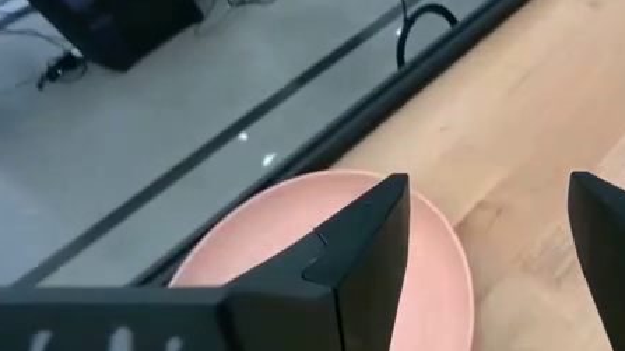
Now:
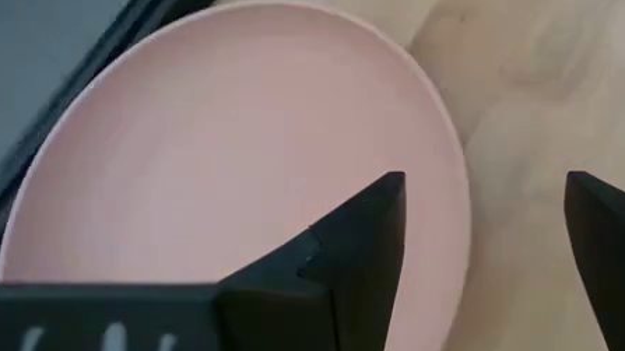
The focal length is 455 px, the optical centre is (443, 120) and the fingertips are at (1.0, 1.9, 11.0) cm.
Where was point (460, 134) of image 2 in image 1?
[475, 294]
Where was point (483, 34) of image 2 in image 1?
[509, 227]
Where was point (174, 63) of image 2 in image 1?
[293, 206]
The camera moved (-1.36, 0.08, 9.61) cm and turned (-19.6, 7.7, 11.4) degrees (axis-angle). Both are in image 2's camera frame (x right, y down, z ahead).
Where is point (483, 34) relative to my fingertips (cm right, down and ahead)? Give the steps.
Match in image 1: (509, 227)
Lens distortion: small
With the camera's turn undone = (509, 227) rotated by (19.6, -7.7, -11.4) degrees = (451, 61)
Parallax in x = 451 − 483 = -32 px
Pixels from centre = 451 − 443 = 8 px
Depth = (focal length × move right − pixels from centre × move ahead) / parallax = (455 × (-1.36) − 8 × 9.61) / (-32) = (-618.8 − 76.88) / (-32) = -695.68 / (-32) = 21.7 cm
Right of the camera = (x − centre x) × depth / focal length = (483 − 443) × 21.7 / 455 = 1.9 cm
Down from the camera = (y − centre y) × depth / focal length = (34 − 120) × 21.7 / 455 = -4.1 cm
Offset = (right, down, depth) − fingertips = (1.9, -4.1, 21.7) − (1.0, 1.9, 11.0) = (0.9, -6.0, 10.7) cm
Would the fingertips close on that exact spot? no
